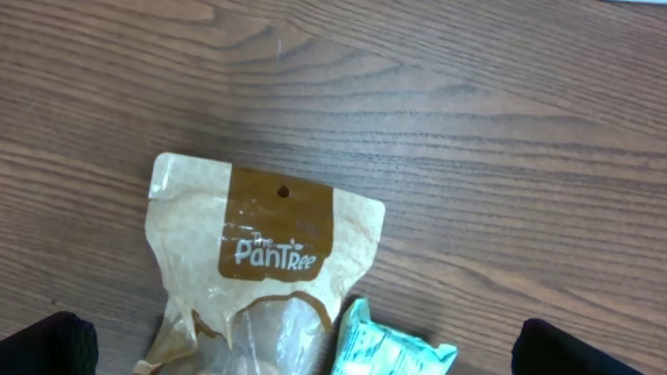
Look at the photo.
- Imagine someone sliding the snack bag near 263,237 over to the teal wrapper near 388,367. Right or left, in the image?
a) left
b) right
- b
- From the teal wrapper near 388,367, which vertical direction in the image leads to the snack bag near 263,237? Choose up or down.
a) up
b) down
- a
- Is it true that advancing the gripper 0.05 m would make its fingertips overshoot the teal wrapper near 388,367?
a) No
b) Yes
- a
